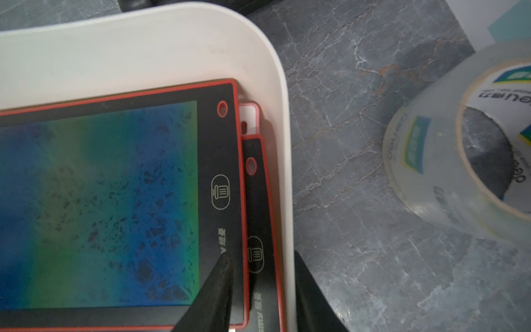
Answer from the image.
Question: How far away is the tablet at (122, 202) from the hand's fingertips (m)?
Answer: about 0.098 meters

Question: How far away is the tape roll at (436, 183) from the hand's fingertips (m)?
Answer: about 0.103 meters

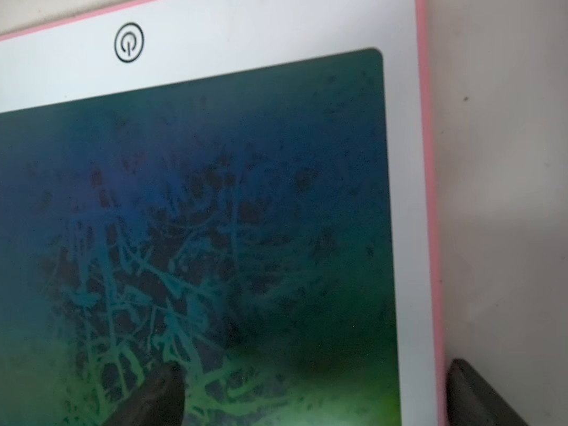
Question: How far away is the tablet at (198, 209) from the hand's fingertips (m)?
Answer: about 0.059 meters

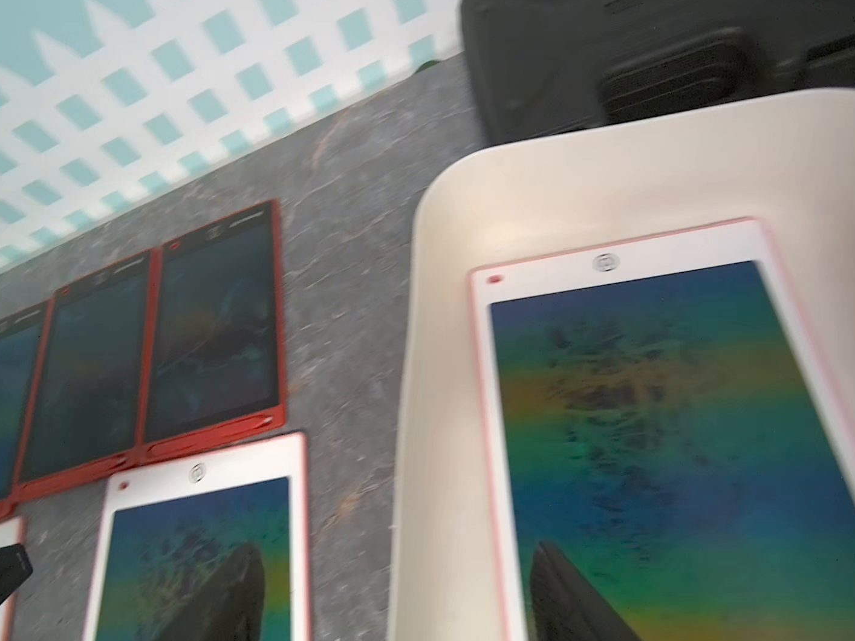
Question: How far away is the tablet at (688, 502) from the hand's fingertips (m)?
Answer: about 0.210 meters

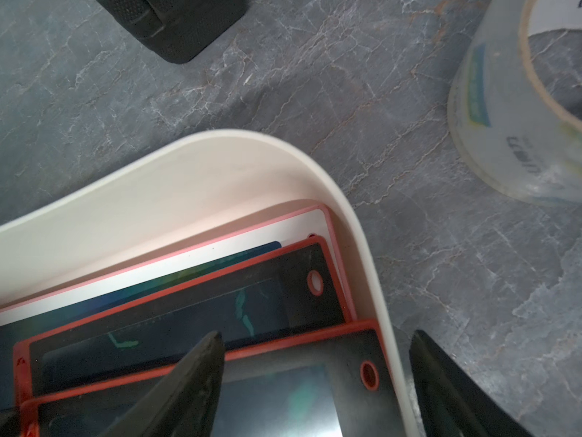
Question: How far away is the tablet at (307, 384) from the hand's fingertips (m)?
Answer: about 0.031 meters

